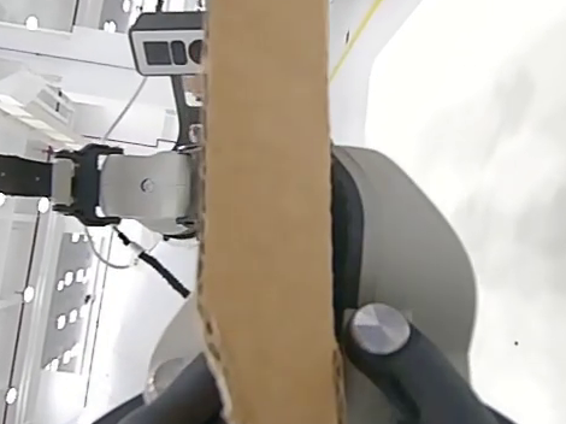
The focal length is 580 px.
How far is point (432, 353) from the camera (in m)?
0.085
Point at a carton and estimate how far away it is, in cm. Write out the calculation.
Position in the image: (266, 118)
Endpoints: (202, 137), (330, 133)
Size in pixels = √((330 − 202)² + (137 − 133)²) = 128 px
Physical size ≈ 1.9 cm
Depth = focal length × physical size / size in pixels = 580 × 1.9 / 128 = 8.6 cm
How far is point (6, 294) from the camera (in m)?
6.548
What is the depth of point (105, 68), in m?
5.630
